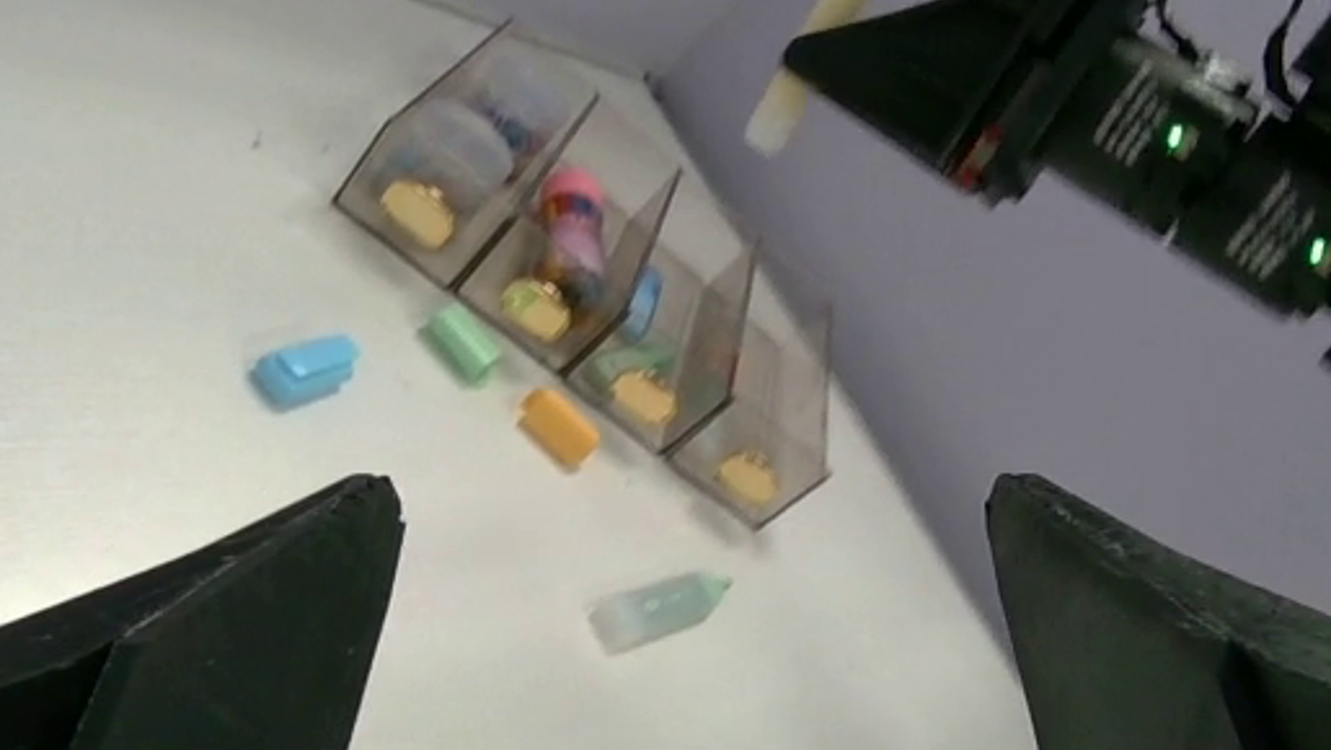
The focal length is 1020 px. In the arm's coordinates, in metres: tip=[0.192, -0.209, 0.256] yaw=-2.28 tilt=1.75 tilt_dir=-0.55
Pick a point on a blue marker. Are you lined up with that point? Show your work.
Blue marker: at (295, 376)
Where the gripper would land if lowered vertically: below the image
Error right in the image: about -0.035 m
Error up in the image: about 0.232 m
Image right, in the arm's axes = (cos(yaw), sin(yaw)) = (cos(-2.28), sin(-2.28)) = (-0.651, -0.759)
Image up, in the arm's axes = (-sin(yaw), cos(yaw)) = (0.759, -0.651)
Move = error right * image right + error up * image up = -0.035 * (-0.651, -0.759) + 0.232 * (0.759, -0.651) = (0.199, -0.124) m
New position = tip + move = (0.192, -0.209) + (0.199, -0.124) = (0.391, -0.333) m
Distance to move = sqrt(0.199^2 + (-0.124)^2) = 0.234 m
Lined up (within 0.02 m)? 0.234 >= 0.02, so no
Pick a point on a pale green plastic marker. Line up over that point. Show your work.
Pale green plastic marker: at (634, 616)
Where the gripper would land if lowered vertically: below the image
Error right in the image: about 0.158 m
Error up in the image: about 0.218 m
Image right, in the arm's axes = (cos(yaw), sin(yaw)) = (cos(-2.28), sin(-2.28)) = (-0.651, -0.759)
Image up, in the arm's axes = (-sin(yaw), cos(yaw)) = (0.759, -0.651)
Move = error right * image right + error up * image up = 0.158 * (-0.651, -0.759) + 0.218 * (0.759, -0.651) = (0.063, -0.262) m
New position = tip + move = (0.192, -0.209) + (0.063, -0.262) = (0.255, -0.471) m
Distance to move = sqrt(0.063^2 + (-0.262)^2) = 0.269 m
Already lined up (within 0.02 m)? 0.269 >= 0.02, so no
